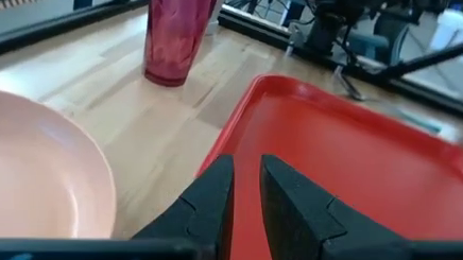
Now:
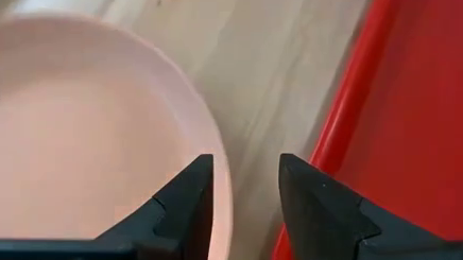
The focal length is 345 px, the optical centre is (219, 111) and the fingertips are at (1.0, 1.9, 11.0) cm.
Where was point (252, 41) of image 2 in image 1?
[139, 144]
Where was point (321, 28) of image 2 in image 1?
[191, 143]
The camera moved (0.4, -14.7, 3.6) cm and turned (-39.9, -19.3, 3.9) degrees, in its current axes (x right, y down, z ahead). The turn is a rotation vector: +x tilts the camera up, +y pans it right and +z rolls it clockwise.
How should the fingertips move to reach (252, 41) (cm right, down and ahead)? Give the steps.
Same point in image 1: (139, 144)
Lens distortion: small
Corrected for the turn = (139, 144) rotated by (39.9, 19.3, -3.9) degrees = (251, -123)
Shift in y = -123 - 41 = -164 px
Pixels from centre = -123 - 111 = -234 px
Depth = (focal length * move down - pixels from centre * move ahead) / shift = (345 * (-14.7) - (-234) * 3.6) / (-164) = (-5071.5 - (-842.4)) / (-164) = -4229.1 / (-164) = 25.8 cm
Right of the camera = (x - centre x) * depth / focal length = (252 - 219) * 25.8 / 345 = 2.5 cm
Down from the camera = (y - centre y) * depth / focal length = (41 - 111) * 25.8 / 345 = -5.2 cm
From the fingertips = (right, down, depth) - fingertips = (2.5, -5.2, 25.8) - (1.0, 1.9, 11.0) = (1.5, -7.1, 14.8) cm
If I closed now, would that point be between the fingertips? no
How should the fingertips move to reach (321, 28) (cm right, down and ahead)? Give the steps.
Same point in image 1: (191, 143)
Lens distortion: small
Corrected for the turn = (191, 143) rotated by (39.9, 19.3, -3.9) degrees = (314, -136)
Shift in y = -136 - 28 = -164 px
Pixels from centre = -136 - 111 = -247 px
Depth = (focal length * move down - pixels from centre * move ahead) / shift = (345 * (-14.7) - (-247) * 3.6) / (-164) = (-5071.5 - (-889.2)) / (-164) = -4182.3 / (-164) = 25.5 cm
Right of the camera = (x - centre x) * depth / focal length = (321 - 219) * 25.5 / 345 = 7.5 cm
Down from the camera = (y - centre y) * depth / focal length = (28 - 111) * 25.5 / 345 = -6.1 cm
From the fingertips = (right, down, depth) - fingertips = (7.5, -6.1, 25.5) - (1.0, 1.9, 11.0) = (6.5, -8.0, 14.5) cm
If I closed now, would that point be between the fingertips? no
